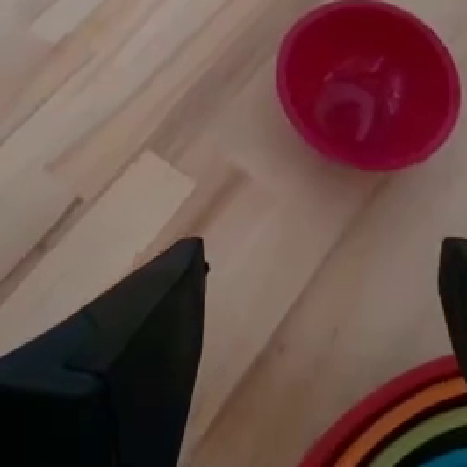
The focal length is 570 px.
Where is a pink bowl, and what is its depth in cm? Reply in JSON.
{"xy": [367, 83], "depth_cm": 39.3}
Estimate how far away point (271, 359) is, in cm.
34.0
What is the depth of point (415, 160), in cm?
34.2
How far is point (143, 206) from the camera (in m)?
0.358
